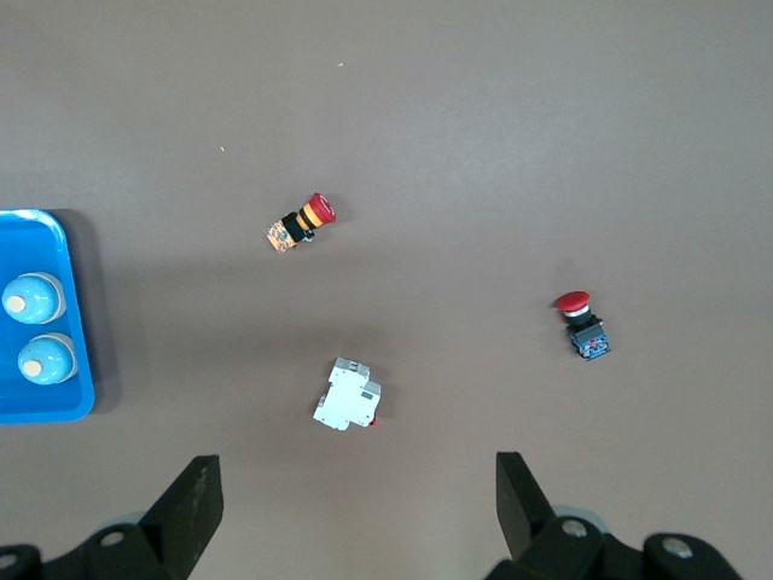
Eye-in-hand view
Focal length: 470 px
Can you estimate how wide the white breaker actually is? (in millimeters) Answer: 63
How distant is the white breaker located at (353, 398) from the tray located at (33, 241)? (in millimeters) Answer: 437
For this image, determine the depth of the tray. (in millimeters) Answer: 568
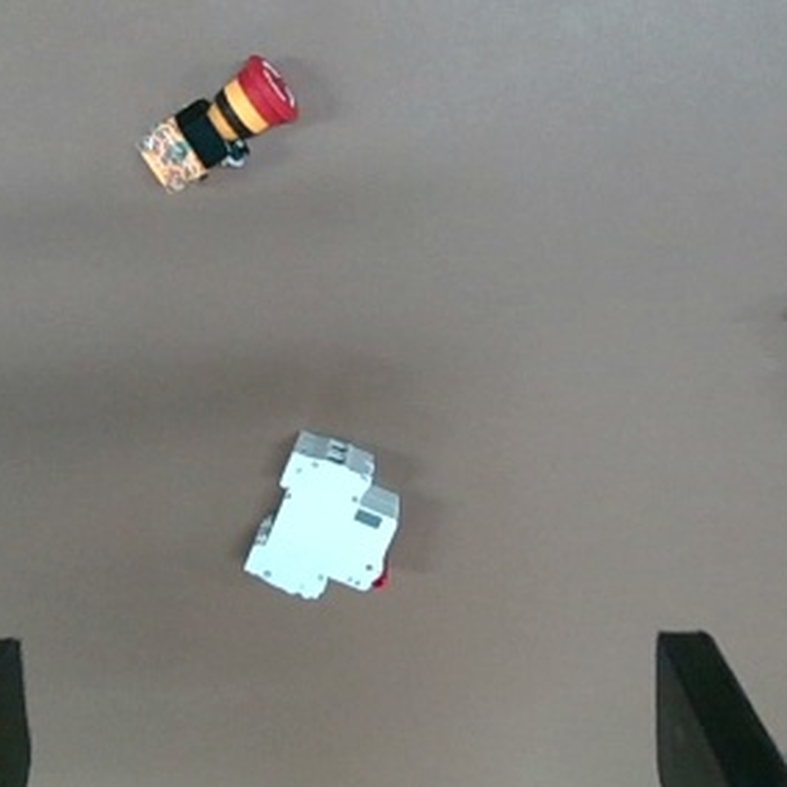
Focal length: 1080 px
For this image, determine the depth of the white breaker. (in millimeters) Answer: 566
